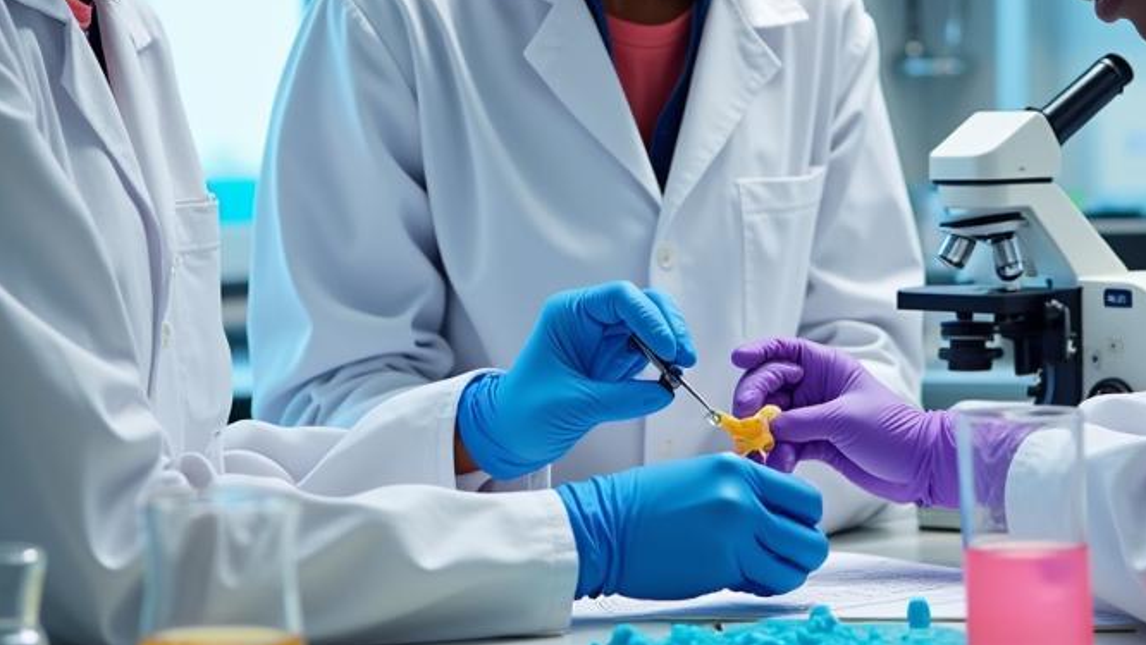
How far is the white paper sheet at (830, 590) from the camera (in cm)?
164.9
